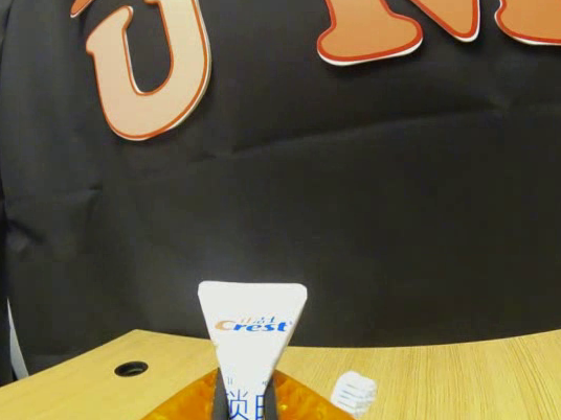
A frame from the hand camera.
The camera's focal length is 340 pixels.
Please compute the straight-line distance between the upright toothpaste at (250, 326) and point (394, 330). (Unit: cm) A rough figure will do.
About 32 centimetres.
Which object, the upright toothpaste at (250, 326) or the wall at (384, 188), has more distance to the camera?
The wall.
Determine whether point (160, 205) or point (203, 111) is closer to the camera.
Point (203, 111).
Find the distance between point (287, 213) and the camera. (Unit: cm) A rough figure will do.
About 42 centimetres.
